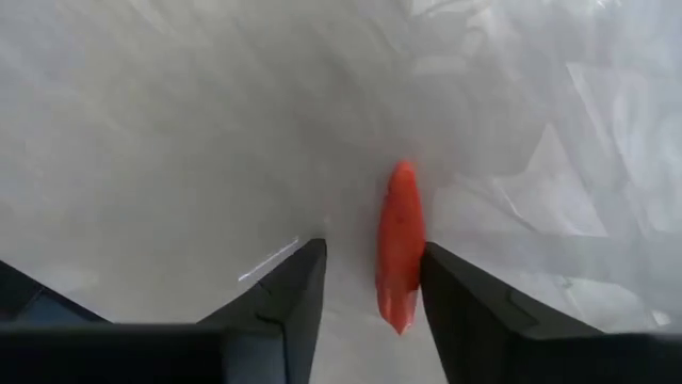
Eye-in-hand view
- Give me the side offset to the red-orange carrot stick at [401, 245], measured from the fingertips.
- Right by 6 mm.
